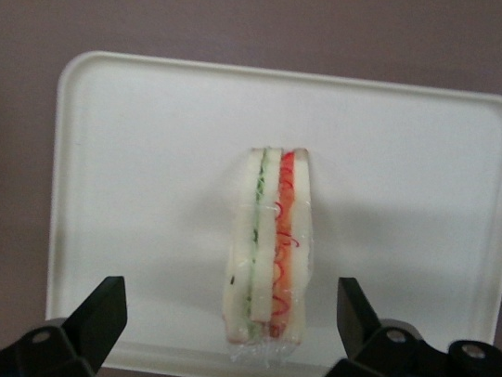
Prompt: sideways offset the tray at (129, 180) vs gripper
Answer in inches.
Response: From here, 3.9 in left.

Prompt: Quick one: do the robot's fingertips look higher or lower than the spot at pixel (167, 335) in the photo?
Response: In the photo, the robot's fingertips appear higher than the spot at pixel (167, 335).

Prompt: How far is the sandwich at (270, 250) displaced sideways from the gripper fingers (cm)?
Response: 1.8 cm right, approximately.

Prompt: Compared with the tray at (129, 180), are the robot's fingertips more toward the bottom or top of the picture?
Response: The robot's fingertips are closer to the bottom edge than the tray at (129, 180).

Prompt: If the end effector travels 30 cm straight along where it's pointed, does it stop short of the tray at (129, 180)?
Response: No

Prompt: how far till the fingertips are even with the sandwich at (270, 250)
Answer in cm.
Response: 6.7 cm.

